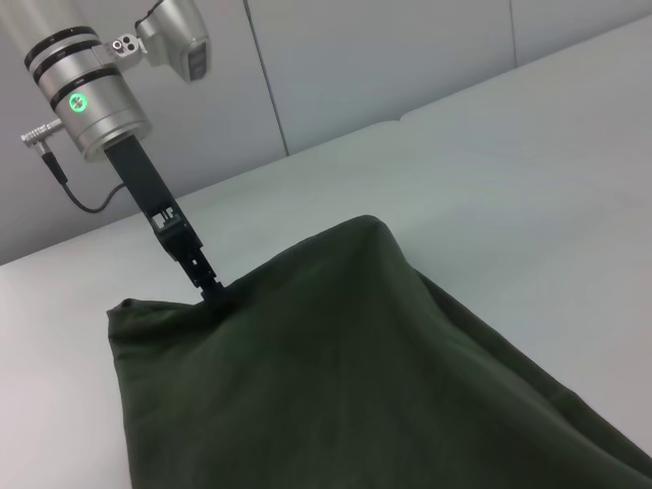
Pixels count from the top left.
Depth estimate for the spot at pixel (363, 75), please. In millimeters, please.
886 mm.
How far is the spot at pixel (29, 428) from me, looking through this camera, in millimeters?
466 mm.
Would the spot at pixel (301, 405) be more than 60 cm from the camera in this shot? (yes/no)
No.
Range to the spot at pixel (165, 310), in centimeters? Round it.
54 cm.
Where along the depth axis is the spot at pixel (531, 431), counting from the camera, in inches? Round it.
13 in.
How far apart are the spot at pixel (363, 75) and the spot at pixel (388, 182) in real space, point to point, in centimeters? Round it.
25 cm.
